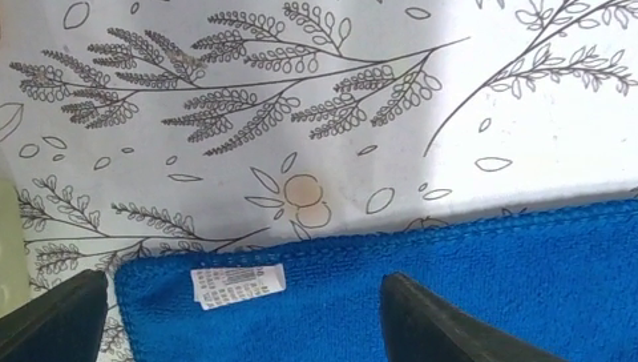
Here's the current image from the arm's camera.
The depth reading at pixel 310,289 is 0.172 m.
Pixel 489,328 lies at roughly 0.106 m from the camera.
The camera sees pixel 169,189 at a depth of 0.159 m.
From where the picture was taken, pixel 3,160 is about 0.155 m away.
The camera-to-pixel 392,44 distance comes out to 0.144 m.
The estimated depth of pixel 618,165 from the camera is 0.157 m.
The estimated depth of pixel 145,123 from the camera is 0.151 m.
